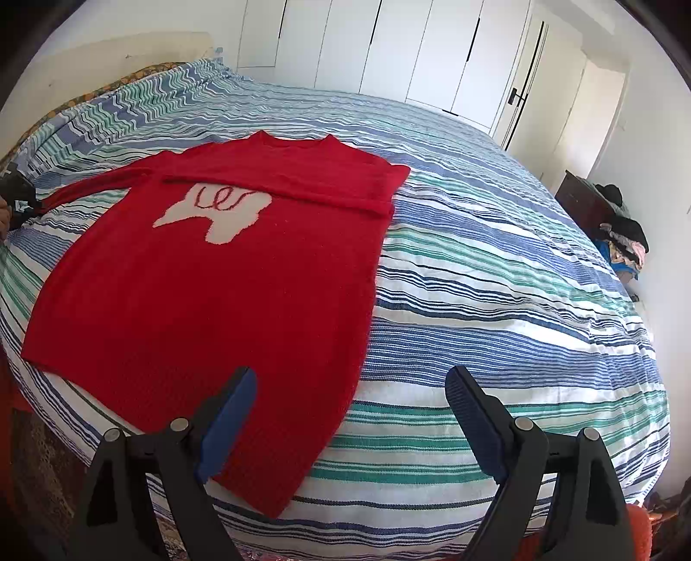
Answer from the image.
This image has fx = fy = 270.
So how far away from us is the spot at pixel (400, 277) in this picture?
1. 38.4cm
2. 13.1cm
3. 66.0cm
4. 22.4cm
4. 22.4cm

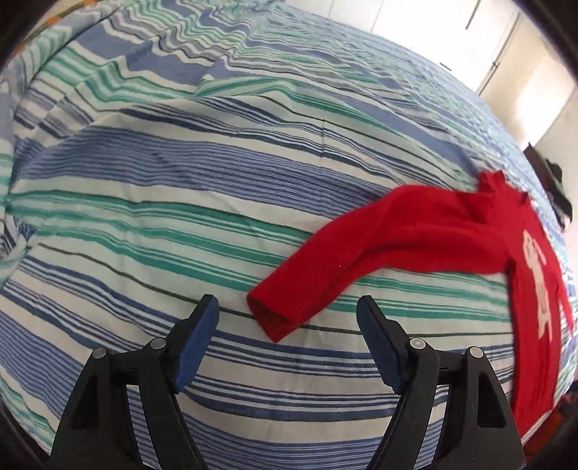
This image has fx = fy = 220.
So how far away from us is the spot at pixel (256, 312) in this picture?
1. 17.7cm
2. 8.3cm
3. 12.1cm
3. 12.1cm

